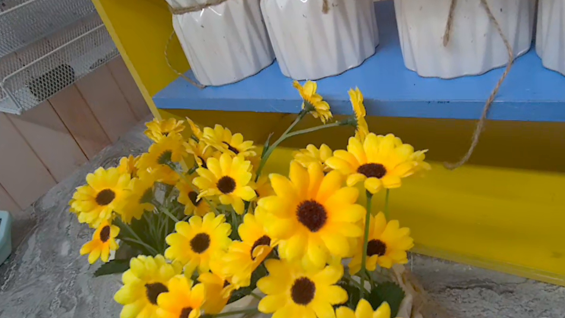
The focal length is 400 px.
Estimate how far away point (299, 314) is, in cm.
17.5
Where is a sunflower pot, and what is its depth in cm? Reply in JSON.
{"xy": [323, 41], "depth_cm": 31.6}
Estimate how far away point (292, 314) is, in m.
0.175
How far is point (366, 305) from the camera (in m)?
0.178
